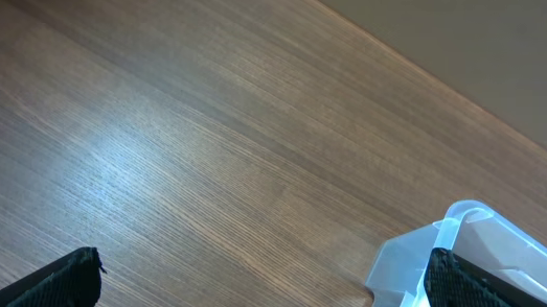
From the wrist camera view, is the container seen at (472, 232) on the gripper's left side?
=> No
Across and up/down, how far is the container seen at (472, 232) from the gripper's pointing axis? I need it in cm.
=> To line the gripper up with the container seen at (472, 232) in its own frame, it should move 18.8 centimetres right and 13.5 centimetres down.
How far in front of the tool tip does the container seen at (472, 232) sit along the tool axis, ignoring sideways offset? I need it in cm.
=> The forward offset of the container seen at (472, 232) from the gripper's fingertips along the gripper's pointing direction is 17.1 centimetres.
